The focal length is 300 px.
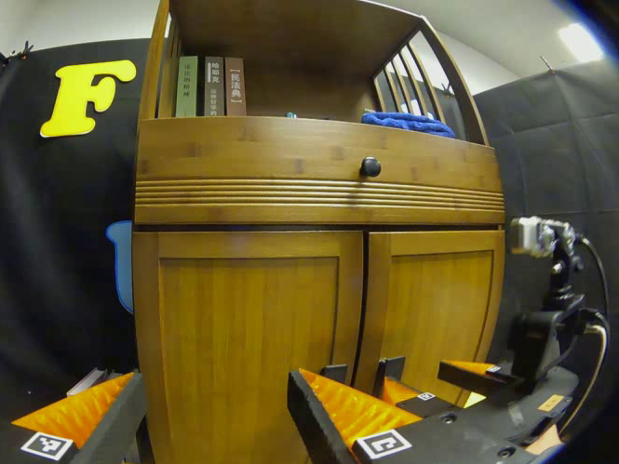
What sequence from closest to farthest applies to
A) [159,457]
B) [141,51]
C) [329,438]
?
[329,438] → [159,457] → [141,51]

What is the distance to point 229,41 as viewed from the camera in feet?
1.991

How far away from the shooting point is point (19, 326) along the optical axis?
503 mm

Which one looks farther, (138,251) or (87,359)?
(87,359)

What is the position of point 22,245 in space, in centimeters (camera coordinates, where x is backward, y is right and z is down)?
(-53.1, -76.9, 4.0)

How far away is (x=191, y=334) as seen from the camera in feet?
1.040

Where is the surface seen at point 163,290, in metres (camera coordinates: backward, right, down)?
(-0.308, -0.166, 0.079)

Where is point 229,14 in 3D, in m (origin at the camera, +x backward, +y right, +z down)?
(-0.494, -0.126, -0.569)

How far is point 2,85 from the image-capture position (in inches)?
18.35

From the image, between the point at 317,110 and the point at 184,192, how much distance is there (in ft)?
2.020

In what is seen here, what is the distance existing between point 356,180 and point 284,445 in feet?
1.481

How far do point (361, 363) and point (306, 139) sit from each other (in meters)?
0.344

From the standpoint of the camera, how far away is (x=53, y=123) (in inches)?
22.63

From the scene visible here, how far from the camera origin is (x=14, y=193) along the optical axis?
0.518m

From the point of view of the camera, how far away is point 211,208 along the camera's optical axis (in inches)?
12.77

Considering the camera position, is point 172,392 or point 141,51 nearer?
point 172,392

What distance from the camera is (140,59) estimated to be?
0.705 metres

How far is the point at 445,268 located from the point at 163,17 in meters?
0.654

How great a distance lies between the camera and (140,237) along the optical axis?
0.299m

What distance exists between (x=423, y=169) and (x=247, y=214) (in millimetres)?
259

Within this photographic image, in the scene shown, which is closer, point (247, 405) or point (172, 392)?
point (172, 392)

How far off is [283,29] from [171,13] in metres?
0.273

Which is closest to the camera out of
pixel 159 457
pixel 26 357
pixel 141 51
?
pixel 159 457
